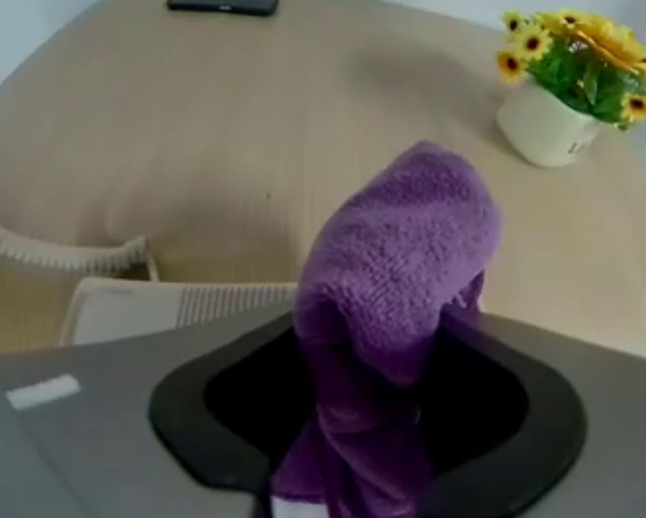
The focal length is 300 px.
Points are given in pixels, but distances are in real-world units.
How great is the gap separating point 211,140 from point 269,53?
0.522 feet

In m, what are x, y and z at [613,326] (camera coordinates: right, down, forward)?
(0.250, 0.082, 0.201)

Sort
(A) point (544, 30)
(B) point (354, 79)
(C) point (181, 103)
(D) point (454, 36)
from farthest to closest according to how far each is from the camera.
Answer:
(D) point (454, 36) → (B) point (354, 79) → (C) point (181, 103) → (A) point (544, 30)

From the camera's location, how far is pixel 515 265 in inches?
8.63

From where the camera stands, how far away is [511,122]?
26.6 cm

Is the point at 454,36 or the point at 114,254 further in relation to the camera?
the point at 454,36

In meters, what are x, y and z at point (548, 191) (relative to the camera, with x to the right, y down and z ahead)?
(0.241, -0.059, 0.258)

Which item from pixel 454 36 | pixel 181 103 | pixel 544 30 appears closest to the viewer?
pixel 544 30

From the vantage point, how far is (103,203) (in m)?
0.200

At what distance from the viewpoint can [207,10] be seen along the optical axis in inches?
13.05

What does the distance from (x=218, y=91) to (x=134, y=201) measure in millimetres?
142

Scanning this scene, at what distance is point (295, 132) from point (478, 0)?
57.9cm

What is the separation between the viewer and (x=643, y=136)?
0.478 meters

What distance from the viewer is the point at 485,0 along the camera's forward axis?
16.24 inches

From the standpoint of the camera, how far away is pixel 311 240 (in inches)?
8.32

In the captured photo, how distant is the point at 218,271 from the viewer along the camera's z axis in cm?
19.5

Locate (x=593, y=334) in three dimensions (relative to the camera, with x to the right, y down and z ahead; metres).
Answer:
(0.219, 0.081, 0.198)

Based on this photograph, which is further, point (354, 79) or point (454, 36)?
point (454, 36)

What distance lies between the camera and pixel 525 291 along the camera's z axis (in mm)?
211

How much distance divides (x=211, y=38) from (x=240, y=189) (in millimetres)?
251

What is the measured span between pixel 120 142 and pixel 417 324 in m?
0.271

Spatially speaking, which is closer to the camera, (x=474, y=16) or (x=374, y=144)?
(x=374, y=144)

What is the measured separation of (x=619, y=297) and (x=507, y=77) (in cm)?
24.6
